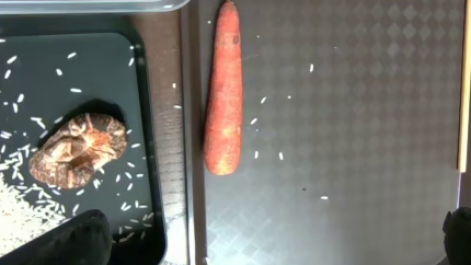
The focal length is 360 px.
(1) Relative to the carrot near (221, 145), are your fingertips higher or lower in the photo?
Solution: Lower.
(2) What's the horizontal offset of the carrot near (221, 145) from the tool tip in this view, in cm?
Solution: 4.5 cm left.
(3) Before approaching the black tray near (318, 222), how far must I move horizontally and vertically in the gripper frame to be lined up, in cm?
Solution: 3.6 cm right and 17.8 cm down.
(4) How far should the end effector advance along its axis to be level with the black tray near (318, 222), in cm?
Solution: 18.2 cm.
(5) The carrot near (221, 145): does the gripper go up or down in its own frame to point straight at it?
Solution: Down.
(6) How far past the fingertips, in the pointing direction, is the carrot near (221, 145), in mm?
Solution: 162 mm.
